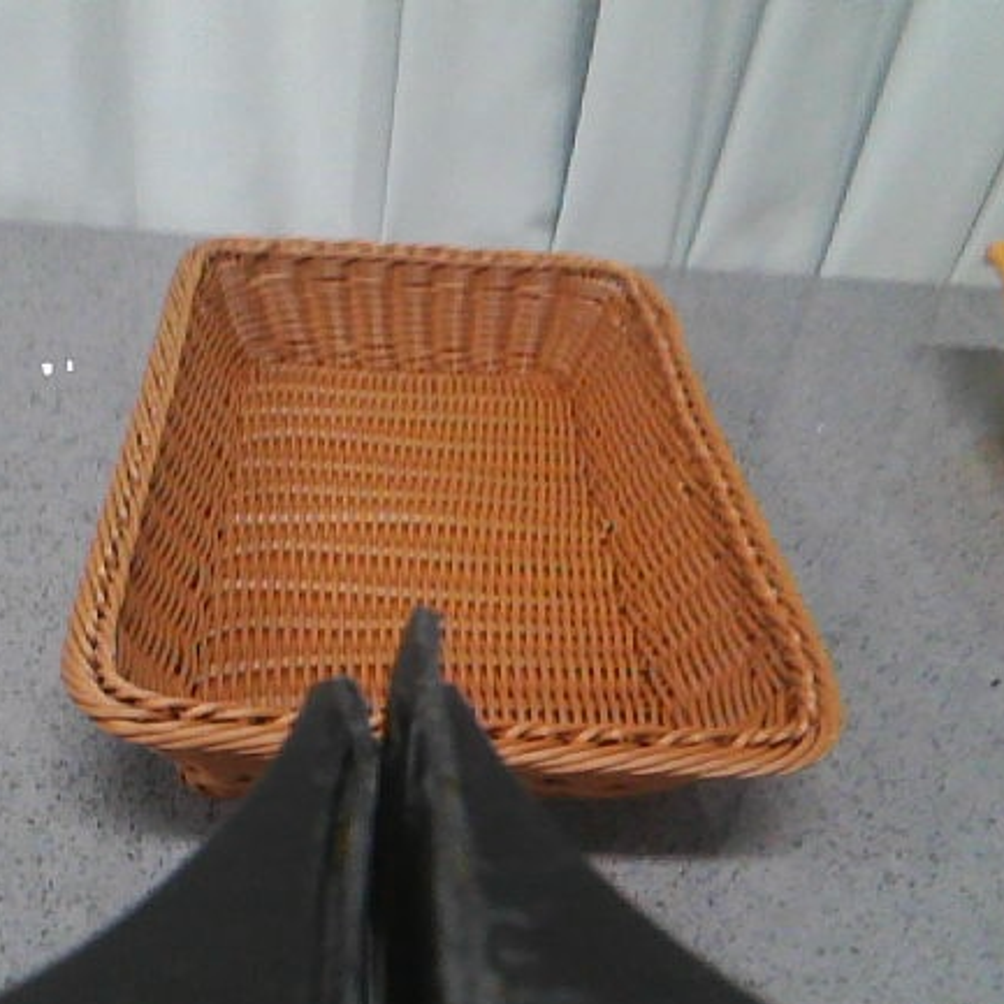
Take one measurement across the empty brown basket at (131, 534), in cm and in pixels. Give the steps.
True size ≈ 24.5 cm
Edge pixels: (100, 518), (761, 518)
Size in the image = 761 - 100 = 661 px
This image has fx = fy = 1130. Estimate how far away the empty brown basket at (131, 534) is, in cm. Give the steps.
Distance from the camera = focal length · true size / size in the image = 1130 · 24.5 / 661 = 41.9 cm
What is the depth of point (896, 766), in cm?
42.9
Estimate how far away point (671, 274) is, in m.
0.768
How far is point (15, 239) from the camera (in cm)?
71.7
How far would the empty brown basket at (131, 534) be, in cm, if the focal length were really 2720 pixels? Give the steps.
Distance from the camera = focal length · true size / size in the image = 2720 · 24.5 / 661 = 100.8 cm
